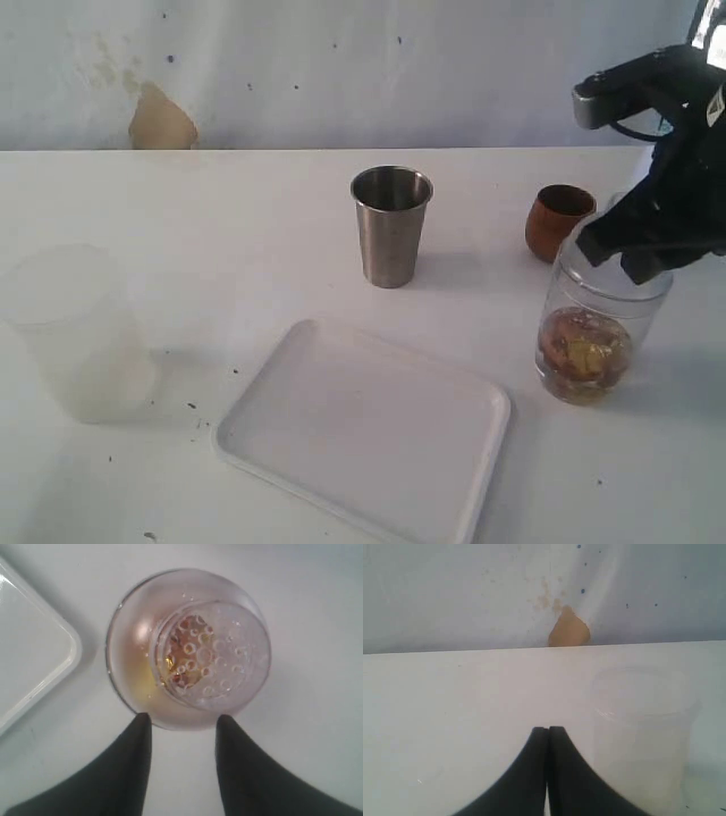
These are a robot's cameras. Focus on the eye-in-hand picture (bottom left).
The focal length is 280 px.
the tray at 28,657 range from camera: 28.4 centimeters
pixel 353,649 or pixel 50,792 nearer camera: pixel 50,792
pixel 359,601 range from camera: 34.1 centimeters
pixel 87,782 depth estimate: 6.8 centimeters
